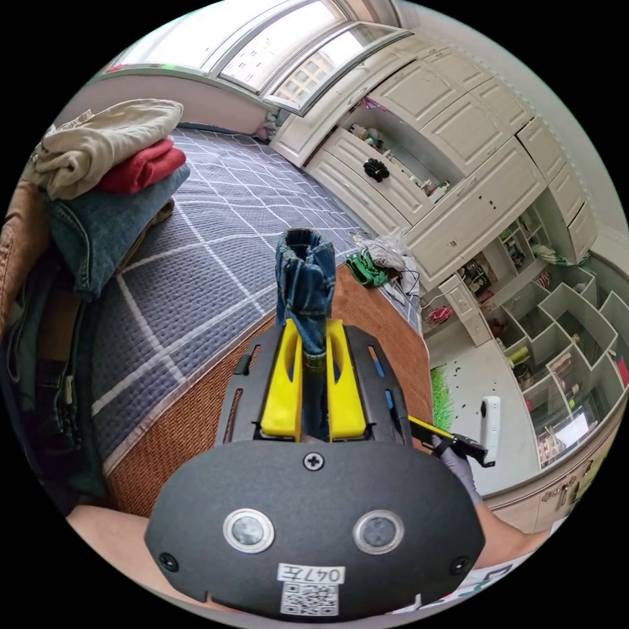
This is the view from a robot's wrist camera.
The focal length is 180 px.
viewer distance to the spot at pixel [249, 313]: 445 millimetres
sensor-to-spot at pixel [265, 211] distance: 863 millimetres
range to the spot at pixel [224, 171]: 833 millimetres
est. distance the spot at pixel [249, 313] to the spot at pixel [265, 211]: 707 millimetres
